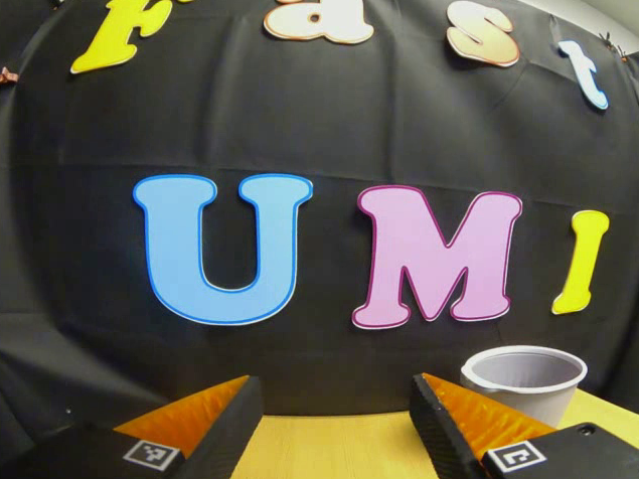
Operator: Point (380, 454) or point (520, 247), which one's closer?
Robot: point (380, 454)
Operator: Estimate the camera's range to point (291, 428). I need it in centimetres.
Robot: 55.1
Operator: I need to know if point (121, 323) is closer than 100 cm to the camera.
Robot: yes
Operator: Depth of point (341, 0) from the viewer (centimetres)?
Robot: 49.7
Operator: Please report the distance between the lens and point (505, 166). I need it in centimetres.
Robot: 51.6
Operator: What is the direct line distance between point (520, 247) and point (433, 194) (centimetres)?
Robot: 22.5
